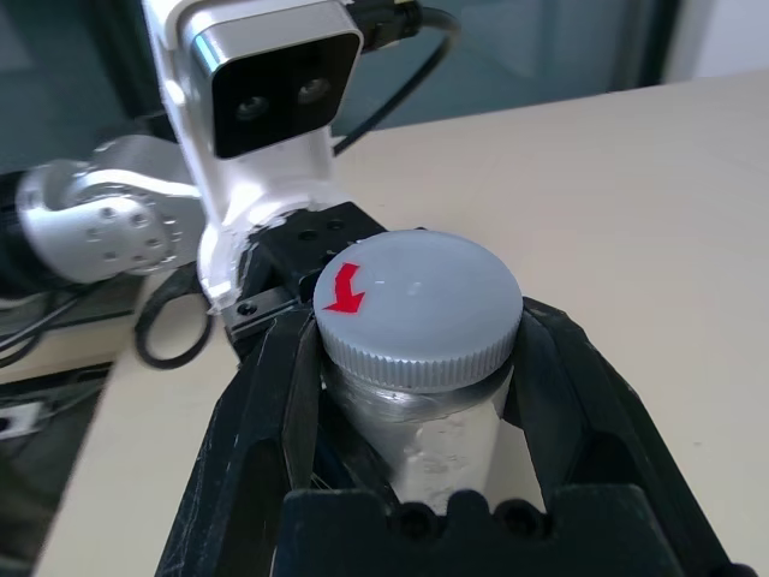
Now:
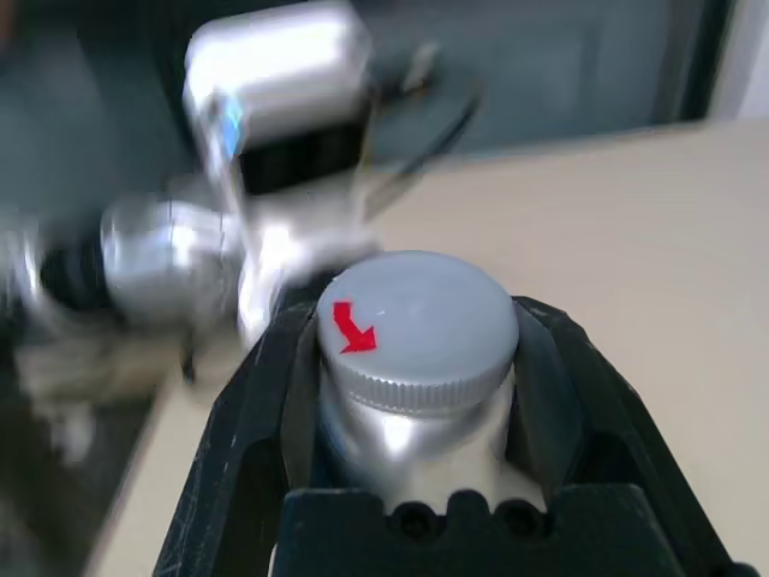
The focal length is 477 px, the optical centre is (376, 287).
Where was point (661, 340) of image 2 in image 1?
[633, 290]
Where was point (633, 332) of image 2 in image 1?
[606, 283]
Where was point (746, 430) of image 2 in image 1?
[718, 373]
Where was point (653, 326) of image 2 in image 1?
[624, 276]
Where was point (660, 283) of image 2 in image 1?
[629, 234]
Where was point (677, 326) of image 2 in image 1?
[648, 276]
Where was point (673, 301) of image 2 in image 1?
[643, 251]
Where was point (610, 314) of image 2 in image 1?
[583, 266]
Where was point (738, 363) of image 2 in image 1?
[707, 309]
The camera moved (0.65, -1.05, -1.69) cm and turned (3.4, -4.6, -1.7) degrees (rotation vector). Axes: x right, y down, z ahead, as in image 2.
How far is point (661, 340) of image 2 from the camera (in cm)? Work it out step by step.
In image 1: (633, 290)
Lens distortion: small
With the camera's turn undone = (633, 290) rotated by (-3.4, 4.6, 1.7) degrees = (685, 328)
Shift in x = 685 - 661 = 24 px
Pixels from centre = 685 - 376 = 309 px
Depth = (focal length × move right - pixels from centre × move ahead) / shift = (477 × 0.65 - 309 × (-1.69)) / 24 = (310.05 - (-522.21)) / 24 = 832.26 / 24 = 34.7 cm
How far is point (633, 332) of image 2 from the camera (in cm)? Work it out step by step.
In image 1: (606, 283)
Lens distortion: small
With the camera's turn undone = (606, 283) rotated by (-3.4, 4.6, 1.7) degrees = (655, 320)
Shift in x = 655 - 633 = 22 px
Pixels from centre = 655 - 376 = 279 px
Depth = (focal length × move right - pixels from centre × move ahead) / shift = (477 × 0.65 - 279 × (-1.69)) / 22 = (310.05 - (-471.51)) / 22 = 781.56 / 22 = 35.5 cm
